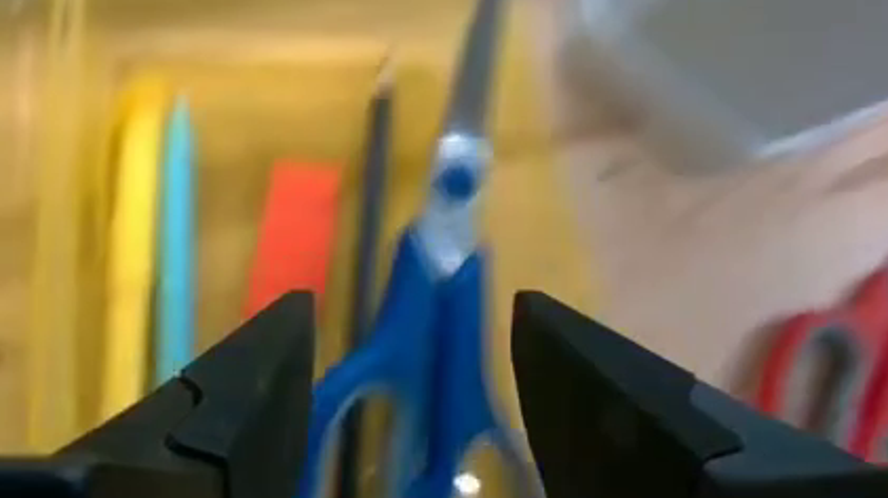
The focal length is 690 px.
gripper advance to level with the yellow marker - 6.4 centimetres
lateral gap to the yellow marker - 7.0 centimetres to the left
